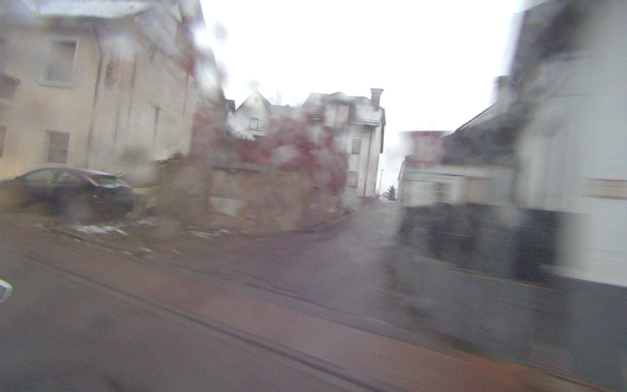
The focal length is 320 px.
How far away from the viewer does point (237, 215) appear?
1096cm

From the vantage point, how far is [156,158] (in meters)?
15.2

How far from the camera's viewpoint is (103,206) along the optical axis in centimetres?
947

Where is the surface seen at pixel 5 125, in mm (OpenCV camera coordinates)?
(-12114, -2989, 12619)

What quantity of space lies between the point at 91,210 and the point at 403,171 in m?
8.88

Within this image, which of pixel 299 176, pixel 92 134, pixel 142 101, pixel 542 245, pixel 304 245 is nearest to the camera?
pixel 542 245

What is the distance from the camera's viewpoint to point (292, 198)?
10.7m

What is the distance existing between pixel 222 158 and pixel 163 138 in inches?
243

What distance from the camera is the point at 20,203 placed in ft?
31.1

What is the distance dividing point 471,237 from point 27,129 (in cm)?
1529

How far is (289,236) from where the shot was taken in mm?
10348

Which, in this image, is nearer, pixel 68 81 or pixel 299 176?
pixel 299 176

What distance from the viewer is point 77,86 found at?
1223cm

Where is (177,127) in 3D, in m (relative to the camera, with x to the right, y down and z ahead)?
(-6.98, -3.78, 16.36)

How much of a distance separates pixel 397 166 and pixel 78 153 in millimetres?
12243

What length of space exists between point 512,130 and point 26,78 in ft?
54.8

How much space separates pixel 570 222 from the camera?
3668mm

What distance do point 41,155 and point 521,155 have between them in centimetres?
1643

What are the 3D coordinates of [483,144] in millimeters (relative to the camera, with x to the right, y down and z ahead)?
(4767, -1631, 9126)

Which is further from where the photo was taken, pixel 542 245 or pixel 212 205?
pixel 212 205

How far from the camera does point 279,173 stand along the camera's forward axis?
10.8 metres

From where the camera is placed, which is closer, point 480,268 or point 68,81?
point 480,268

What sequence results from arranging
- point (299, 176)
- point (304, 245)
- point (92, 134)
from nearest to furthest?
point (304, 245) → point (299, 176) → point (92, 134)
